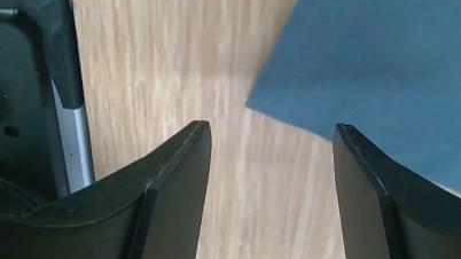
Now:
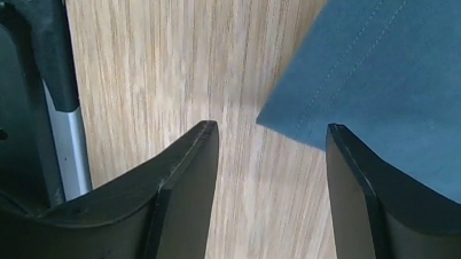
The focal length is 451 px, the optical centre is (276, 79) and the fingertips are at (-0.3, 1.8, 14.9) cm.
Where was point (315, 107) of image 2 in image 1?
[296, 88]
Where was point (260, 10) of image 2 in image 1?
[245, 5]
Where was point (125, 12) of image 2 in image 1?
[126, 13]
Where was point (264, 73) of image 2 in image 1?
[250, 61]
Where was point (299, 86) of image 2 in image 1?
[281, 71]
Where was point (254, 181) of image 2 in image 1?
[245, 164]
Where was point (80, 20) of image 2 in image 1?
[86, 23]
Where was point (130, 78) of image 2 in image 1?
[130, 74]
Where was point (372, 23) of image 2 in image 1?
[340, 11]
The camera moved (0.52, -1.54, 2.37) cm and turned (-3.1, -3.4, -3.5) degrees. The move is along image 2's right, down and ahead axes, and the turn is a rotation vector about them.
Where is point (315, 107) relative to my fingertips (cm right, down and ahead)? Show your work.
Same point in image 1: (296, 88)
Lens distortion: small
With the camera's turn undone = (296, 88) rotated by (3.1, 3.4, 3.5) degrees = (323, 66)
Parallax in y = 66 - 107 = -41 px
Pixels from centre = 66 - 79 = -13 px
Depth = (focal length · move down - pixels from centre · move ahead) / parallax = (451 · (-1.54) - (-13) · 2.37) / (-41) = (-694.54 - (-30.81)) / (-41) = -663.73 / (-41) = 16.2 cm
Right of the camera = (x - centre x) · depth / focal length = (315 - 276) · 16.2 / 451 = 1.4 cm
Down from the camera = (y - centre y) · depth / focal length = (107 - 79) · 16.2 / 451 = 1.0 cm
Offset = (right, down, depth) - fingertips = (1.4, 1.0, 16.2) - (-0.3, 1.8, 14.9) = (1.7, -0.8, 1.3) cm
Between the fingers? maybe
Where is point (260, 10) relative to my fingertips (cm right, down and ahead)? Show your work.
Same point in image 1: (245, 5)
Lens distortion: small
With the camera's turn undone = (245, 5) rotated by (3.1, 3.4, 3.5) degrees = (277, -21)
Parallax in y = -21 - 10 = -31 px
Pixels from centre = -21 - 79 = -100 px
Depth = (focal length · move down - pixels from centre · move ahead) / parallax = (451 · (-1.54) - (-100) · 2.37) / (-31) = (-694.54 - (-237)) / (-31) = -457.54 / (-31) = 14.8 cm
Right of the camera = (x - centre x) · depth / focal length = (260 - 276) · 14.8 / 451 = -0.5 cm
Down from the camera = (y - centre y) · depth / focal length = (10 - 79) · 14.8 / 451 = -2.3 cm
Offset = (right, down, depth) - fingertips = (-0.5, -2.3, 14.8) - (-0.3, 1.8, 14.9) = (-0.2, -4.1, -0.1) cm
Between the fingers? no
